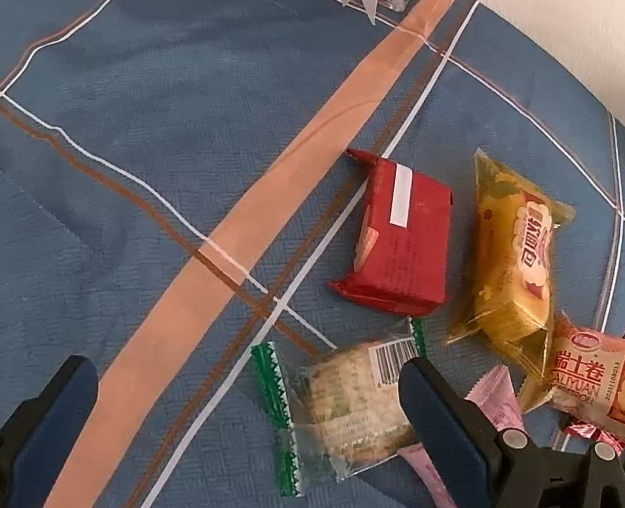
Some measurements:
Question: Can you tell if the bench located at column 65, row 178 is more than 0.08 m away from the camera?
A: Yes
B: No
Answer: A

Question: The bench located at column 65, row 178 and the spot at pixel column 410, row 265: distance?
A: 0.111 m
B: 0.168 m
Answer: B

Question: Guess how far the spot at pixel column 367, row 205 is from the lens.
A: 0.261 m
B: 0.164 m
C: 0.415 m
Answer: B

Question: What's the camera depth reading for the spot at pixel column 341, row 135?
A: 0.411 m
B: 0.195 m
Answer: B

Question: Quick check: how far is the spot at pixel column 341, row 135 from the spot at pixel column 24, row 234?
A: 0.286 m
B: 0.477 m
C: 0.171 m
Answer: C

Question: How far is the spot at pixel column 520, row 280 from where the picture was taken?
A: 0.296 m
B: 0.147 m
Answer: B

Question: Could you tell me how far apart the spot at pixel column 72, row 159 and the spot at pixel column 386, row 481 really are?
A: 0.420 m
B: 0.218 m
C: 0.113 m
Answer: B

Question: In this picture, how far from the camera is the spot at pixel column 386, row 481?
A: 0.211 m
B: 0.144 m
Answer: B

